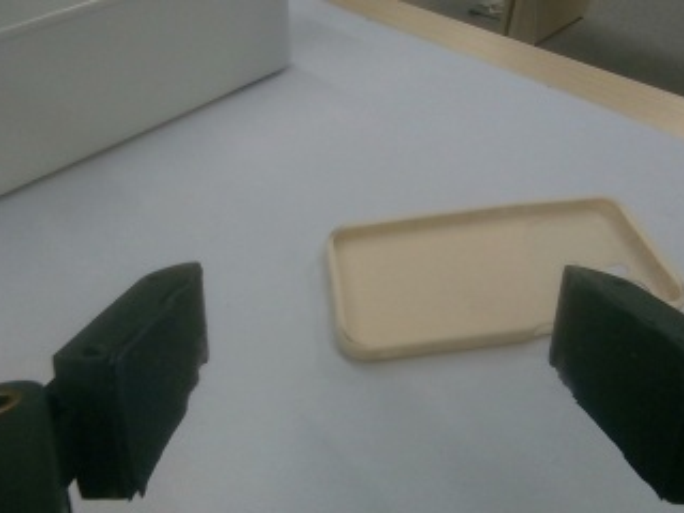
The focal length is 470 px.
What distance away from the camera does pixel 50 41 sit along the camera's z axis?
0.879 ft

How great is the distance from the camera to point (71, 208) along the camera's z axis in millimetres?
295

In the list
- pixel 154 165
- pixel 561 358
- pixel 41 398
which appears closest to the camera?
pixel 41 398

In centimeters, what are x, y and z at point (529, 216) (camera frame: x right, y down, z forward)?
(10.8, -2.3, 26.8)

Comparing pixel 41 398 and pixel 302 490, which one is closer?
pixel 41 398

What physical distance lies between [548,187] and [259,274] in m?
0.183

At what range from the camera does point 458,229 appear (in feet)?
0.872

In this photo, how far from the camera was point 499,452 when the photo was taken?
0.609ft

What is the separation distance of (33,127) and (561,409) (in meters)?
0.335

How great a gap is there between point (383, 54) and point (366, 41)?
0.030 metres

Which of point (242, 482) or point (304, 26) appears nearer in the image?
point (242, 482)

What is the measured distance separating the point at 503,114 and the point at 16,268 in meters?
0.335

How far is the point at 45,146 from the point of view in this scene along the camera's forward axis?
0.301 meters

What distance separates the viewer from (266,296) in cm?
24.2

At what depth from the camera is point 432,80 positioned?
379mm

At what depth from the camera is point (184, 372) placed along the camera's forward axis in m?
0.086

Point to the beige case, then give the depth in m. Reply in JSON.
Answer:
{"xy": [494, 276], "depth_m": 0.243}

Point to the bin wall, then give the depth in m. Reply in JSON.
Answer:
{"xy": [97, 97], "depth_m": 0.304}

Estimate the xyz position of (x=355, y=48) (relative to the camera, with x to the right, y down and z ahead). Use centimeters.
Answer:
(1.3, -19.0, 42.2)
